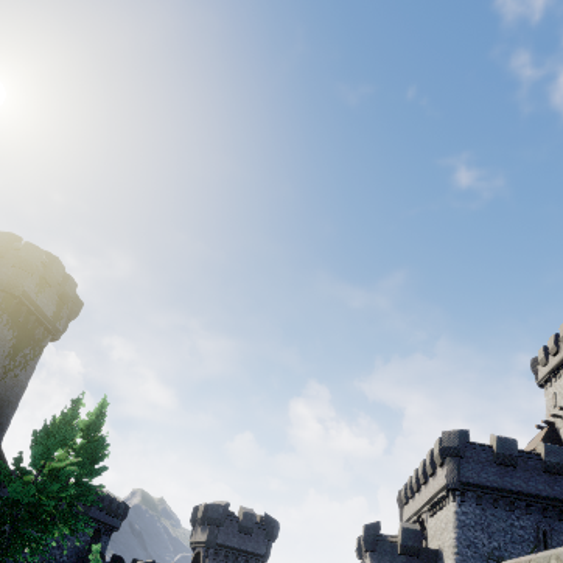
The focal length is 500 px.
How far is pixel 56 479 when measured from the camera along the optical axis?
2576 centimetres

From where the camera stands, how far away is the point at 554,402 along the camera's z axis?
4838 centimetres

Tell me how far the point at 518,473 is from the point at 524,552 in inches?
190

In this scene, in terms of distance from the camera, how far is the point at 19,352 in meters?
32.7

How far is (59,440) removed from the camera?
26.7m

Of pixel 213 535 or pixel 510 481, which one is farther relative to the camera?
pixel 213 535

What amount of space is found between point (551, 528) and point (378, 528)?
38.5 feet

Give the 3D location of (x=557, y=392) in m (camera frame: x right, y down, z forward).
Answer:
(26.58, 11.10, 48.43)

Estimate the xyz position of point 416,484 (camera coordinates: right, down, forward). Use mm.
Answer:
(11641, 17889, 42148)

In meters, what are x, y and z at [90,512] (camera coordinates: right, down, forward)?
(-20.59, 25.12, 50.38)

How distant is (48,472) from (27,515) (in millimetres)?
3002

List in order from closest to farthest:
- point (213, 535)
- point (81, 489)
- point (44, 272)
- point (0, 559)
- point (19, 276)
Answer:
point (0, 559)
point (81, 489)
point (19, 276)
point (44, 272)
point (213, 535)

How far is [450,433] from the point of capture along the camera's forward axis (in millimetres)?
33909

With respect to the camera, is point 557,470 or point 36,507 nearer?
point 36,507

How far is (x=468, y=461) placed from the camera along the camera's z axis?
32.9m

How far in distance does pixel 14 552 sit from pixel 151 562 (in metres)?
19.3

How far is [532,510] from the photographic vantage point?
103 ft

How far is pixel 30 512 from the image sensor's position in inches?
982

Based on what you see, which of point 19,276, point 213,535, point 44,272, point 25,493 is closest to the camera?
point 25,493

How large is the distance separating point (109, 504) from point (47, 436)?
32.6 meters

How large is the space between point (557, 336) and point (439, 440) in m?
21.5

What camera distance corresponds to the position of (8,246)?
32667 mm
